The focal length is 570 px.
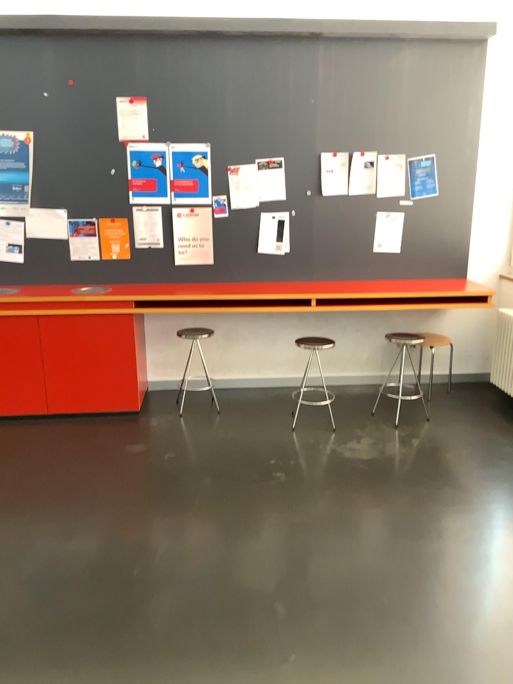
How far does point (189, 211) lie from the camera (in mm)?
4281

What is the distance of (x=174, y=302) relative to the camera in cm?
402

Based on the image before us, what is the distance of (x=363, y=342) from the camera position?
4754mm

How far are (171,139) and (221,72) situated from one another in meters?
0.59

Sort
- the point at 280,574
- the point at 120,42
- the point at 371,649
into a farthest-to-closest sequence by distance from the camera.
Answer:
the point at 120,42 > the point at 280,574 > the point at 371,649

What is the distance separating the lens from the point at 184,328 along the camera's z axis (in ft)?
14.9

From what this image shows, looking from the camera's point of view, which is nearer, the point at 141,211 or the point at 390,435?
the point at 390,435

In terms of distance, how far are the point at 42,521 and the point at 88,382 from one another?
1379 mm

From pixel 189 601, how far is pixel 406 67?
379cm

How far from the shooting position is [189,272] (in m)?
4.36

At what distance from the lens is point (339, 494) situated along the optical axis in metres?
3.06

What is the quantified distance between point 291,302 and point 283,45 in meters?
1.82

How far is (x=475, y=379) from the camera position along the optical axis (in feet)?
16.1

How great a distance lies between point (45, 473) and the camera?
329cm

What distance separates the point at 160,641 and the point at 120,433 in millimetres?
1924

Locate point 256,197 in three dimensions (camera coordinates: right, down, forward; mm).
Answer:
(8, -1033, 4293)

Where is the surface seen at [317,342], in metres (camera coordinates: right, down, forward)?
(0.49, 0.06, 4.47)

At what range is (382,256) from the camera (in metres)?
4.45

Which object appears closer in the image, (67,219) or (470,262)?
(67,219)

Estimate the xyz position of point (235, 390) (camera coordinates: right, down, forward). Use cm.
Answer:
(-17, 46, 469)

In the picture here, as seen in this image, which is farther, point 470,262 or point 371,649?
point 470,262

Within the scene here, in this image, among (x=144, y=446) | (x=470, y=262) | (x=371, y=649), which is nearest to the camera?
(x=371, y=649)

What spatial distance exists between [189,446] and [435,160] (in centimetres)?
280
